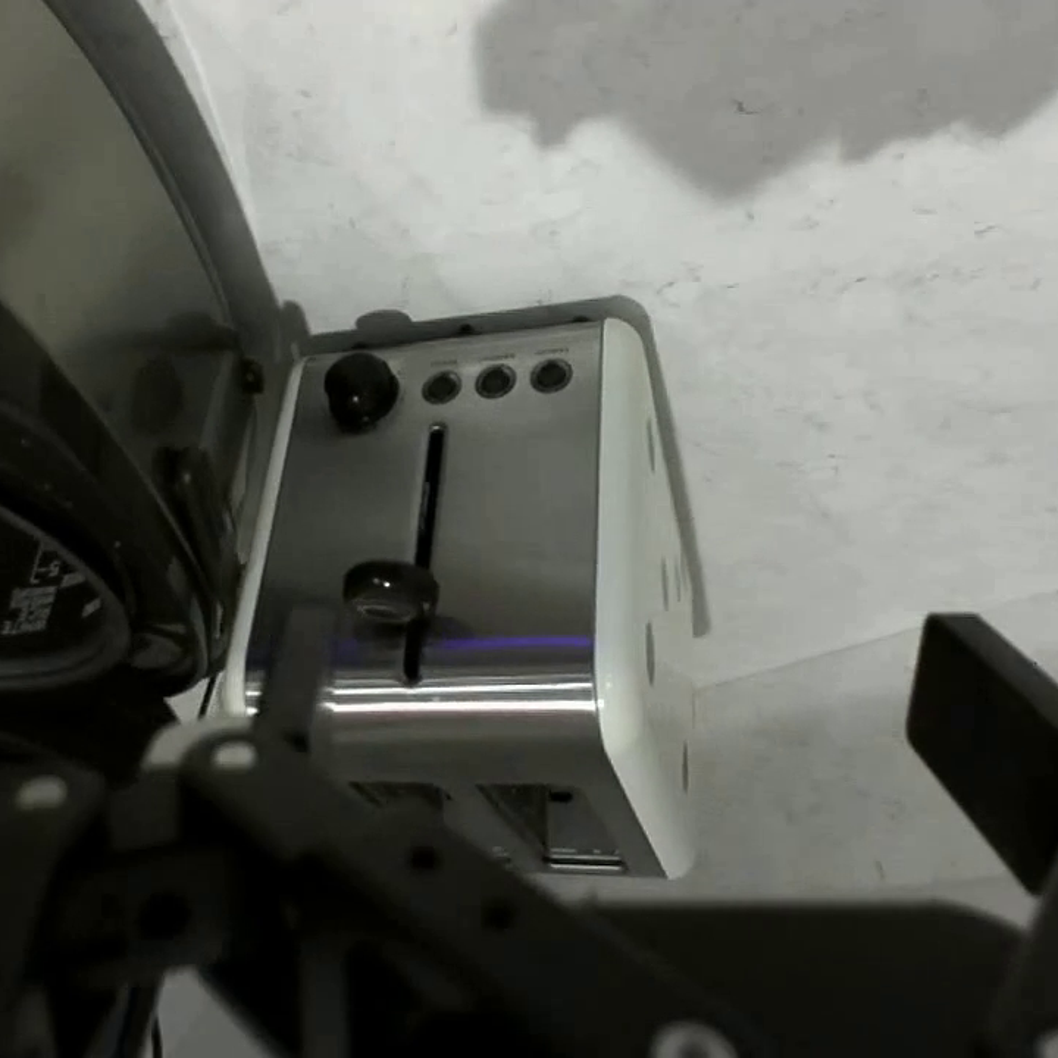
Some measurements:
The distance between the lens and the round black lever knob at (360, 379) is 43 cm.
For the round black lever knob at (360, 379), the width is 3 cm.
